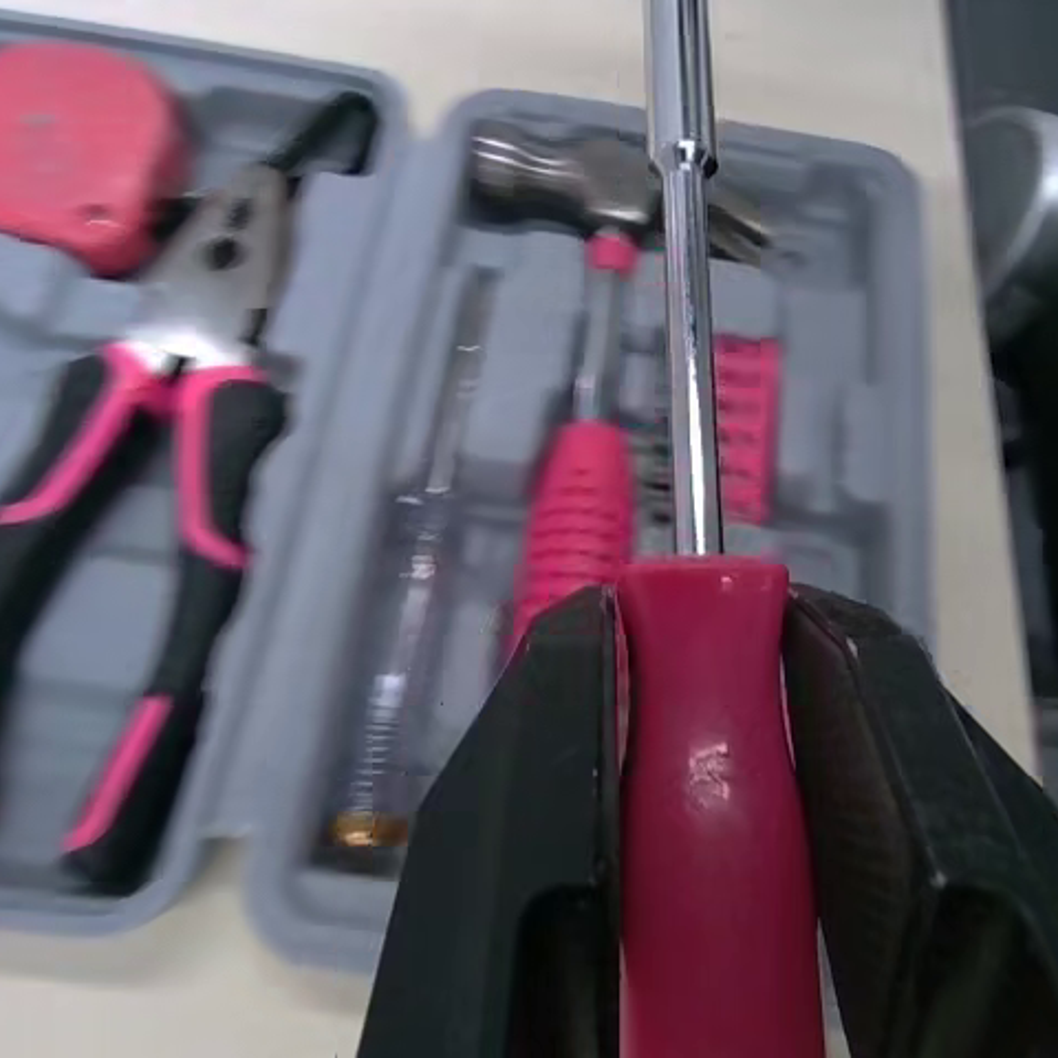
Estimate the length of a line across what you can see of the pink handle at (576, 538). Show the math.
Physical span: about 2.1 cm
Edges: (527, 528), (630, 549)
Apparent span = sqrt((630 - 527)^2 + (549 - 528)^2) = 105 px
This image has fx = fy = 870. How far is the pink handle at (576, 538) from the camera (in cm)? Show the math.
Distance = focal length * physical span / apparent span = 870 * 2.1 / 105 = 17.4 cm
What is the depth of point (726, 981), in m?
0.075
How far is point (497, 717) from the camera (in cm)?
7.1
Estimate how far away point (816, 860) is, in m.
0.079
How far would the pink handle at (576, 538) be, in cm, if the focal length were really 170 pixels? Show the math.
Distance = focal length * physical span / apparent span = 170 * 2.1 / 105 = 3.4 cm
